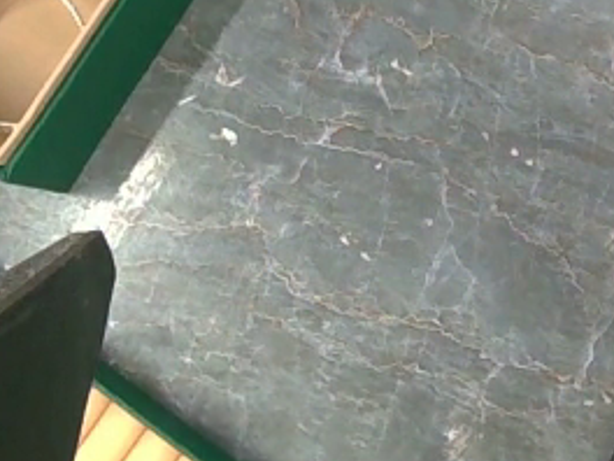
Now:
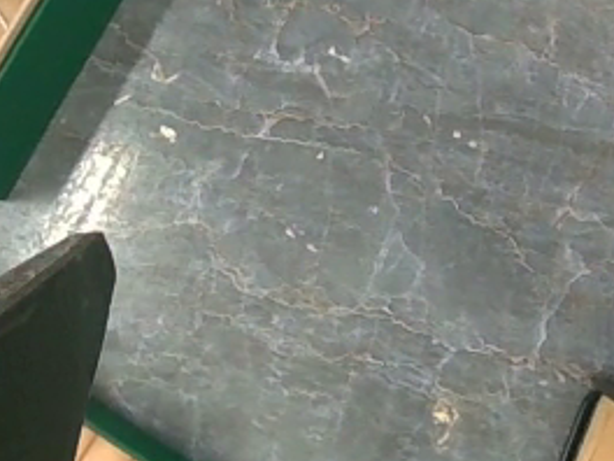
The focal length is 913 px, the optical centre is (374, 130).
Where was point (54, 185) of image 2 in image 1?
[116, 180]
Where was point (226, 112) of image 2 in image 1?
[287, 118]
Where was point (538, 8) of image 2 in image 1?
[600, 31]
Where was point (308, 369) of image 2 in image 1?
[355, 375]
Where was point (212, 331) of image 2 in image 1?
[263, 333]
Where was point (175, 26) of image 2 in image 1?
[241, 31]
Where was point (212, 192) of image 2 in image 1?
[270, 195]
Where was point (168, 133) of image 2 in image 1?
[229, 136]
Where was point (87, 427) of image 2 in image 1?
[136, 420]
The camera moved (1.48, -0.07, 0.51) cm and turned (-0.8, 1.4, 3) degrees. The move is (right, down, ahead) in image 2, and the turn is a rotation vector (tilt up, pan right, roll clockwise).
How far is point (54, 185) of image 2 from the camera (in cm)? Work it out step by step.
In image 1: (116, 180)
Lens distortion: small
Corrected for the turn = (116, 180) rotated by (0.8, -1.4, -3) degrees = (95, 182)
Shift in x = 95 − 54 = 41 px
Pixels from centre = 95 − 374 = -279 px
Depth = (focal length × move right − pixels from centre × move ahead) ÷ shift = (913 × 1.48 − (-279) × 0.51) ÷ 41 = (1351.24 − (-142.29)) ÷ 41 = 1493.53 ÷ 41 = 36.4 cm
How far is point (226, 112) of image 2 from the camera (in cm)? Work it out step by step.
In image 1: (287, 118)
Lens distortion: small
Corrected for the turn = (287, 118) rotated by (0.8, -1.4, -3) degrees = (264, 110)
Shift in x = 264 − 226 = 38 px
Pixels from centre = 264 − 374 = -110 px
Depth = (focal length × move right − pixels from centre × move ahead) ÷ shift = (913 × 1.48 − (-110) × 0.51) ÷ 38 = (1351.24 − (-56.1)) ÷ 38 = 1407.34 ÷ 38 = 37.0 cm
